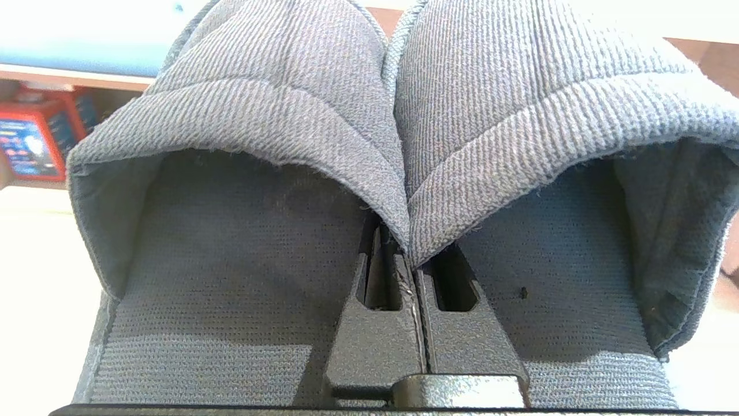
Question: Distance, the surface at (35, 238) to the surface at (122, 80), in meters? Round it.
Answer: About 0.54 meters, straight-line.

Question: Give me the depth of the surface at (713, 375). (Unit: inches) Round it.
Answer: Roughly 32 inches.

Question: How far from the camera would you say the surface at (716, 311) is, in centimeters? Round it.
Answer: Depth: 95 centimeters.

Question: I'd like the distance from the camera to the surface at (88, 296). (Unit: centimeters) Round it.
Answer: It's 83 centimeters away.

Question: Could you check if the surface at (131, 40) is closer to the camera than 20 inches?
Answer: no

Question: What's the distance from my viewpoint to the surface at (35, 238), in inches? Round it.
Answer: Looks like 37 inches.

